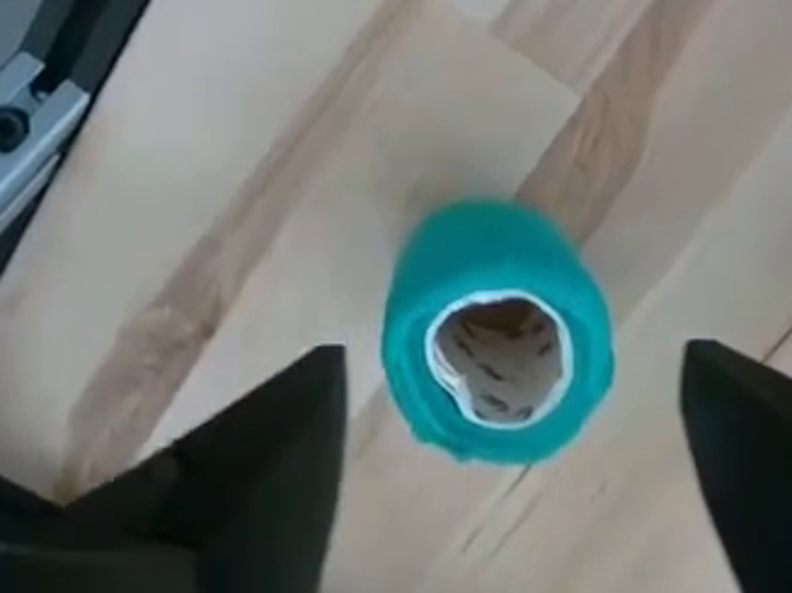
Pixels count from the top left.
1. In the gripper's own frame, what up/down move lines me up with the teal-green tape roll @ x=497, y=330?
3.1 centimeters down
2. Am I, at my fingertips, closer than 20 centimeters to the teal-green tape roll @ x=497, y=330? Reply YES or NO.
YES
